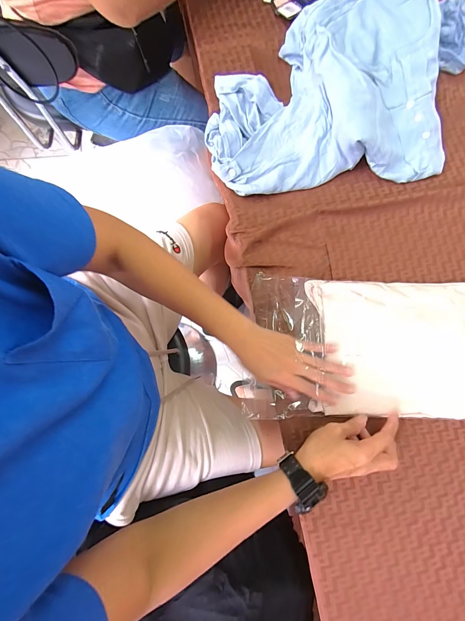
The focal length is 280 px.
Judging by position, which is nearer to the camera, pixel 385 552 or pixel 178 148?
pixel 385 552

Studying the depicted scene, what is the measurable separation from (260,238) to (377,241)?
20.4 centimetres

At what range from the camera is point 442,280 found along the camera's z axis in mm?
460

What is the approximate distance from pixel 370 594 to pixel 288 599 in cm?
12.4

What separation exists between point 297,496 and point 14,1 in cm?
91.9

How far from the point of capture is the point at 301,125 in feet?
1.604

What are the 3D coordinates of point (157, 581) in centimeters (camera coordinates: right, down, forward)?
(-7.7, 28.6, 30.1)

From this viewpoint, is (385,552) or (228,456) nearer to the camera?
(385,552)

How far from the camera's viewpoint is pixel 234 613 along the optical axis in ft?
1.311

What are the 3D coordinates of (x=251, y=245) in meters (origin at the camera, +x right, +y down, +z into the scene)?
(0.035, -0.111, 0.475)

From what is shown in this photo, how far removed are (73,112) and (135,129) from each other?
0.144 metres

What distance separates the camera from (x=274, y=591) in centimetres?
42.4

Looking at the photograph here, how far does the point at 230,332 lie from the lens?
0.398 meters

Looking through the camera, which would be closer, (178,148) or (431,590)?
(431,590)

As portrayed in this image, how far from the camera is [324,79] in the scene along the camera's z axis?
1.549ft

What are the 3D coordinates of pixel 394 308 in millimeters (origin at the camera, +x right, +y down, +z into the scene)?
(261, -5, 434)

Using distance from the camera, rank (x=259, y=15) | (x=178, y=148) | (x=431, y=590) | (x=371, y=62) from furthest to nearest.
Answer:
(x=178, y=148) → (x=259, y=15) → (x=371, y=62) → (x=431, y=590)

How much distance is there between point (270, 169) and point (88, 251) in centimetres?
32.9

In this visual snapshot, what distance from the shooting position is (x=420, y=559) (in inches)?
15.35

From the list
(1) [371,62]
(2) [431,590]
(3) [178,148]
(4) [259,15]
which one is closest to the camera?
(2) [431,590]

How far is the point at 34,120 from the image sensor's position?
2.537 ft

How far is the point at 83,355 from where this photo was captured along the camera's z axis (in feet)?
0.995

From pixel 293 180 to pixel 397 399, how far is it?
1.282ft
